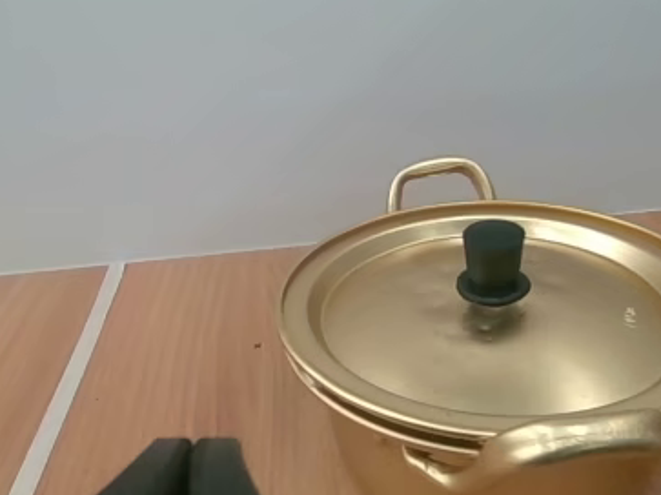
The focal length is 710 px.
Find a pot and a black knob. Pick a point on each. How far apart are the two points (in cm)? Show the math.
Pot: at (512, 368), depth ≈ 24.2 cm
Black knob: at (494, 262), depth ≈ 26.3 cm
Gap across the image ≈ 3.7 cm
Depth gap = 26.3 - 24.2 = 2.1 cm
Total distance = sqrt(gap across the image^2 + depth gap^2) = sqrt(3.7^2 + 2.1^2) = 4.3 cm
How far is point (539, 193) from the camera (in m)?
0.476
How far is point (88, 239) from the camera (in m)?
0.505
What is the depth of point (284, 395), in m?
0.358
